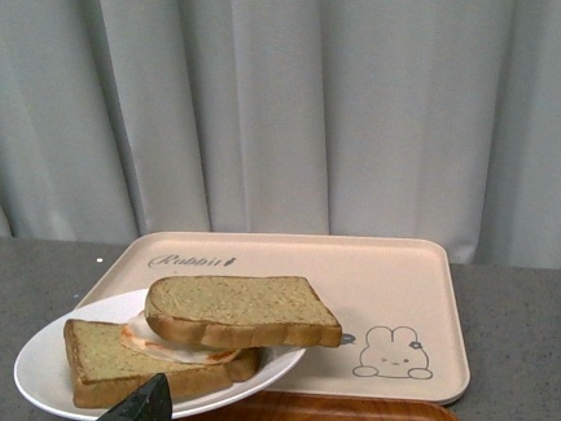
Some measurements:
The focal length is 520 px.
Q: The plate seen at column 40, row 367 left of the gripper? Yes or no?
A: yes
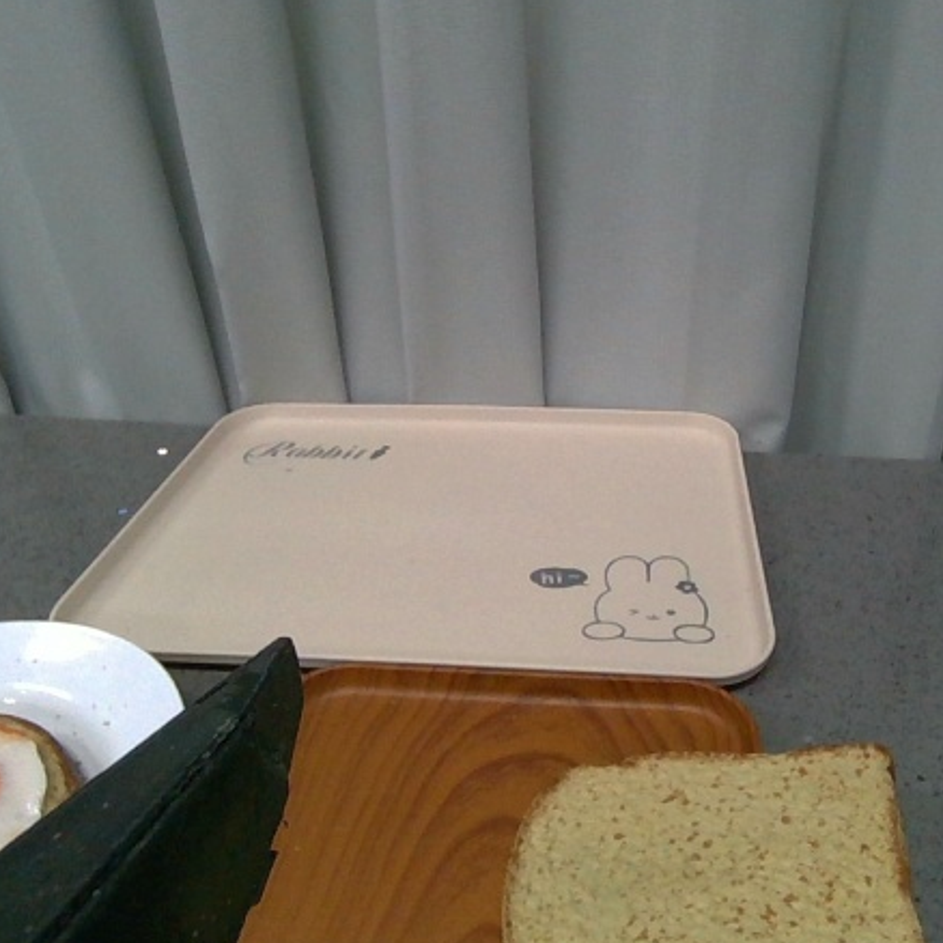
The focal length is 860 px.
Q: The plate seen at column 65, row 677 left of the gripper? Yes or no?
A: yes
